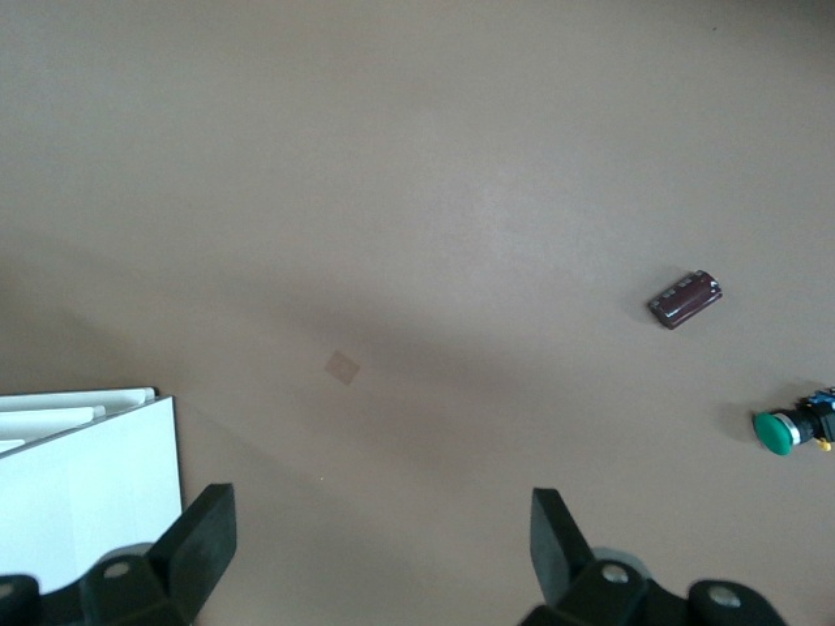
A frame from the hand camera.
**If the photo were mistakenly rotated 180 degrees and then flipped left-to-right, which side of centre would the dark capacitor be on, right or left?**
right

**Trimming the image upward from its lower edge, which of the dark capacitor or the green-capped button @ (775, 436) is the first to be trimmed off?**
the green-capped button

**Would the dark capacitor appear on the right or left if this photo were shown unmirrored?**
right

